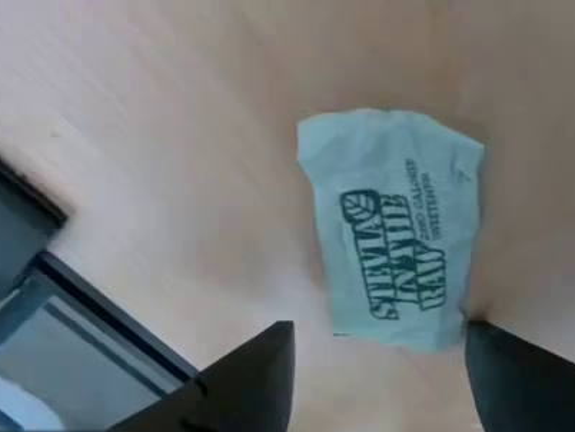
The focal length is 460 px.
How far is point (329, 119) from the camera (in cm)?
7.4
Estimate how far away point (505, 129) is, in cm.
6.8
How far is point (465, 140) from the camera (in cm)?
7.1
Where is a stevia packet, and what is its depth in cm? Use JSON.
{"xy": [396, 249], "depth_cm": 8.8}
